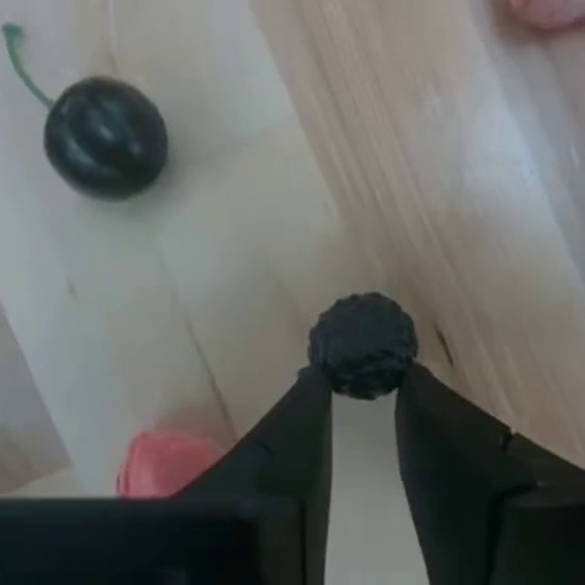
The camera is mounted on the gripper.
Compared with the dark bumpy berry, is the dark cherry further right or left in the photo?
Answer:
left
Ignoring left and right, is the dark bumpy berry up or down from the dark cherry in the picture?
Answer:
down
